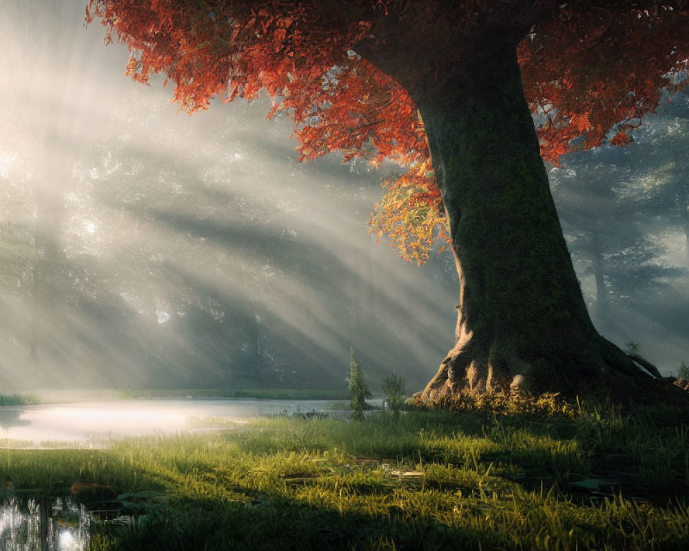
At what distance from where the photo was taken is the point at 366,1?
23.0 ft

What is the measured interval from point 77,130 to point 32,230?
239 inches

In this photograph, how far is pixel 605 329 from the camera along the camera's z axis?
47.8 meters

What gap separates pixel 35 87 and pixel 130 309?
1495cm

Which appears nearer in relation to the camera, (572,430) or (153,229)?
(572,430)

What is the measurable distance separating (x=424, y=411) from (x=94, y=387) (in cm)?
2819

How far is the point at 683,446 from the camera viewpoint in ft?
12.7

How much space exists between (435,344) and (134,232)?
22.9 meters

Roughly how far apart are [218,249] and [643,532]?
33.4m

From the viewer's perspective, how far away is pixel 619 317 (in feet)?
172

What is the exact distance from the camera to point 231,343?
38.8 meters

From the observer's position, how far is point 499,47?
763 centimetres

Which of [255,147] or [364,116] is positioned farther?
[255,147]

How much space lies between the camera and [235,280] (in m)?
35.3

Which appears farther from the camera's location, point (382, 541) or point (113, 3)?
point (113, 3)

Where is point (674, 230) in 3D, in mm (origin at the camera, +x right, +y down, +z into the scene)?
(28089, -3837, 48969)

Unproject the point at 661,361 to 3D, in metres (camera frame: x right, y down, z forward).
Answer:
(26.34, 7.18, 47.81)

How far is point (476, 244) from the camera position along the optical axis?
7.26 metres

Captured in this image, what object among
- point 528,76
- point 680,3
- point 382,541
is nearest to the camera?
point 382,541

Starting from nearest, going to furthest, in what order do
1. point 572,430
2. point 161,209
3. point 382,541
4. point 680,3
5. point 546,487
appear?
point 382,541 < point 546,487 < point 572,430 < point 680,3 < point 161,209

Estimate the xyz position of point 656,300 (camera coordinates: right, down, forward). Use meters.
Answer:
(28.36, 2.28, 52.28)

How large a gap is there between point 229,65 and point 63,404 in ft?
29.9

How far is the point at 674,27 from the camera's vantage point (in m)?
8.39
